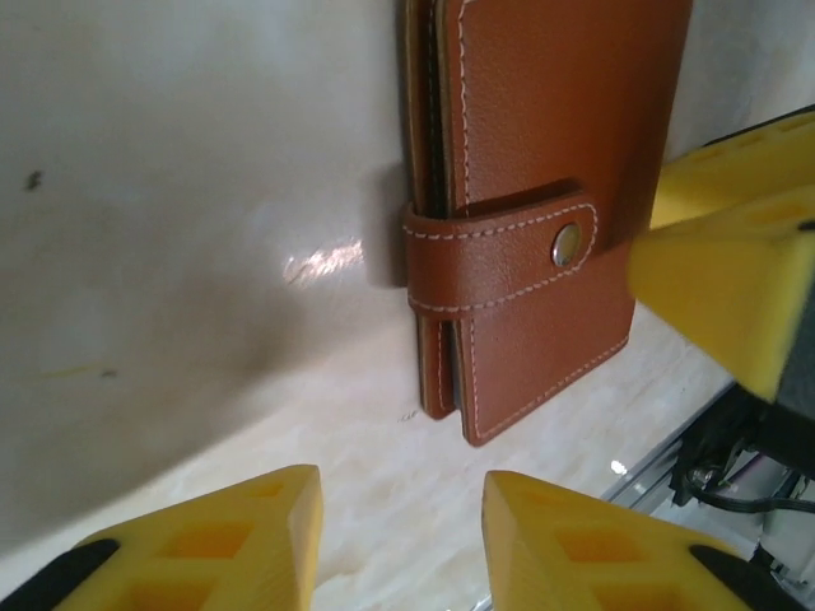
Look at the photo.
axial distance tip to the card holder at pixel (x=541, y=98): 0.036 metres
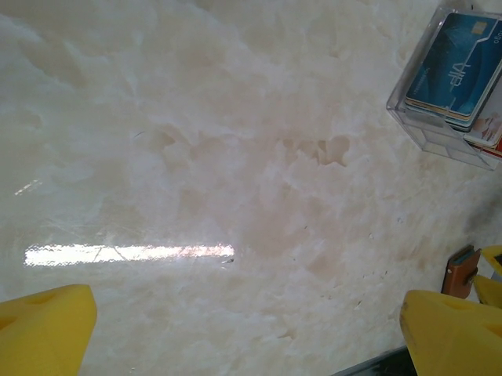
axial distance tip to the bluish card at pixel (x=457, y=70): 0.216 metres
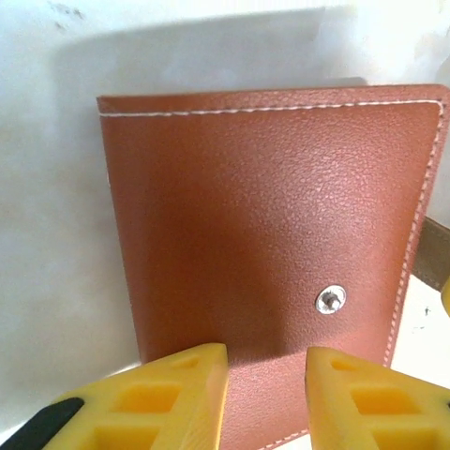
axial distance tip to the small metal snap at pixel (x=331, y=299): 0.010 metres
